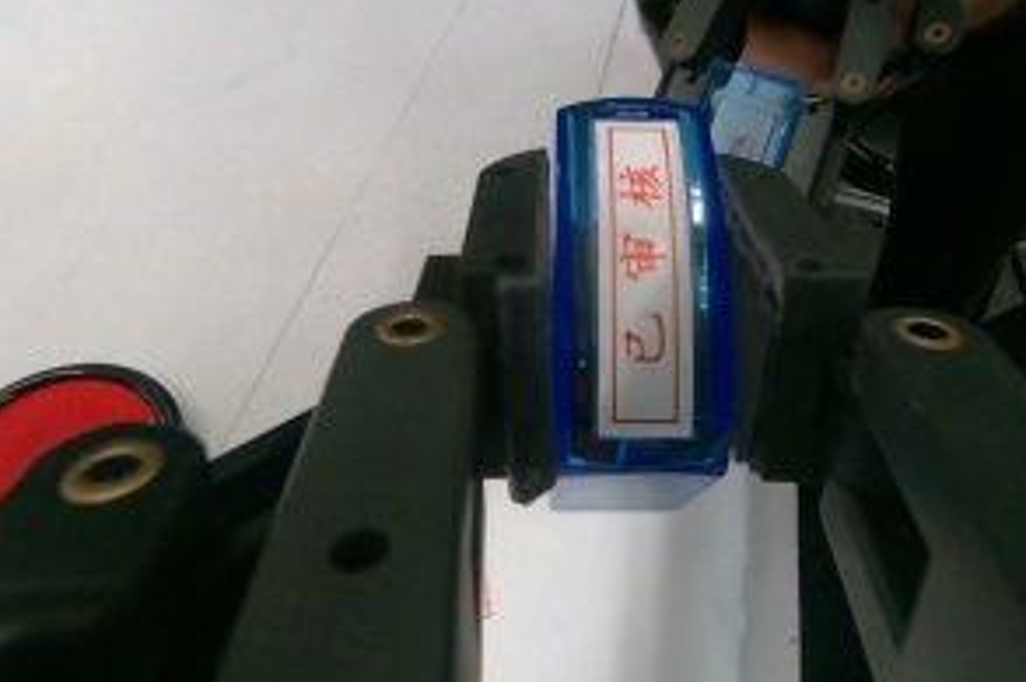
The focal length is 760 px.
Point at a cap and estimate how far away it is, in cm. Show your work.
Position in the image: (754, 106)
Edge pixels: (701, 99), (795, 127)
Apparent span = sqrt((795 - 701)**2 + (127 - 99)**2) = 98 px
Real span ~ 2.1 cm
Depth = focal length * real span / apparent span = 760 * 2.1 / 98 = 16.3 cm
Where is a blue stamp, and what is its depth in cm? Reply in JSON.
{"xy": [642, 309], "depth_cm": 9.5}
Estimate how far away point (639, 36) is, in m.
0.461
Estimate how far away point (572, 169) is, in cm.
10.3
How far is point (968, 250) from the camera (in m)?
0.427
